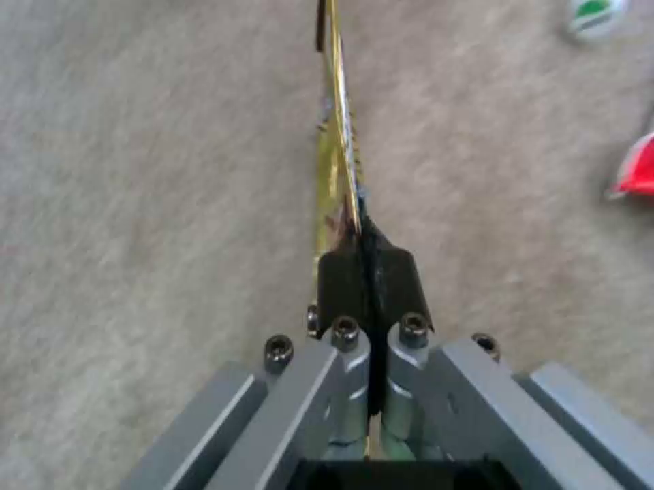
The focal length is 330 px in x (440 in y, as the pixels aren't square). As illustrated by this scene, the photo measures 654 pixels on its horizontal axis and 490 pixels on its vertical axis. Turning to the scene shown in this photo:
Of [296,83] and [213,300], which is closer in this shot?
[213,300]

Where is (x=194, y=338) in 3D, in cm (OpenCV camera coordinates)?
(-7.2, 3.8, 17.9)

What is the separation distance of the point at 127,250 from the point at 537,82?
30.1 cm

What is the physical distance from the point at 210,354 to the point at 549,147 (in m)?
0.24

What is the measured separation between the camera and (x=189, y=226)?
20.1 centimetres

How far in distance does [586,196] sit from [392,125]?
13.4cm

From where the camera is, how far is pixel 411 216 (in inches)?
8.21

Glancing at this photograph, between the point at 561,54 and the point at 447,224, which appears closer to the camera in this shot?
the point at 447,224

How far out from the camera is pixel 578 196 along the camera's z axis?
0.22 meters

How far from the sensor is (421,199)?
0.21m

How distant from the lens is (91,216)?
201 mm

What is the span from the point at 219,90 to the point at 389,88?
0.12 metres

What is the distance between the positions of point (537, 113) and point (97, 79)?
1.049ft

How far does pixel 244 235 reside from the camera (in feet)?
0.66

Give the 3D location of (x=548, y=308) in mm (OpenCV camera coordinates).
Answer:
(130, 28, 192)

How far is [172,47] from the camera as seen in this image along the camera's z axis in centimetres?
24.8

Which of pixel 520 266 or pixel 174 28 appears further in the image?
pixel 174 28

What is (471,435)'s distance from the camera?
7.2 centimetres

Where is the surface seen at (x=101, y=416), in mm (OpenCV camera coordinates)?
(-114, 65, 165)

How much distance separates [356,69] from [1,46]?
0.26 meters

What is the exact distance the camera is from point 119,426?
164mm
